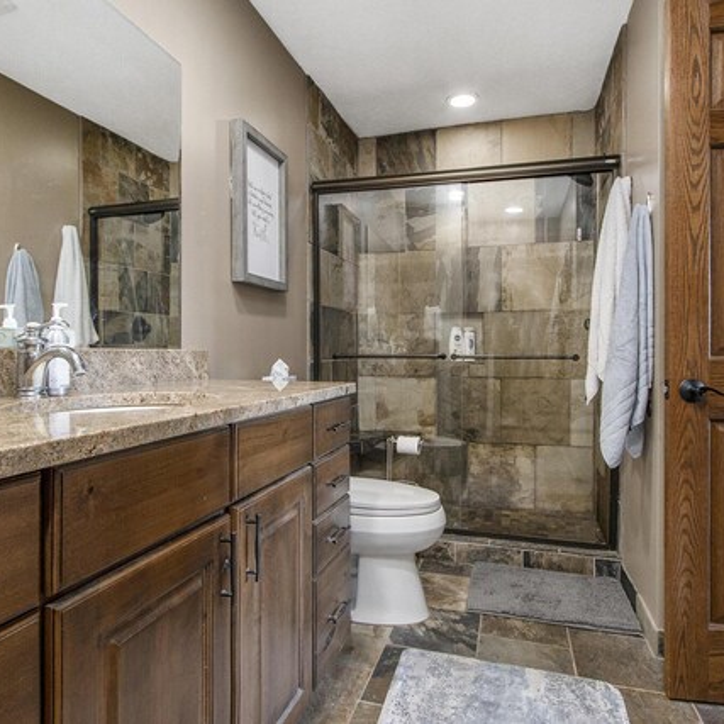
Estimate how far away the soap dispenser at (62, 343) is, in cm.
128.9
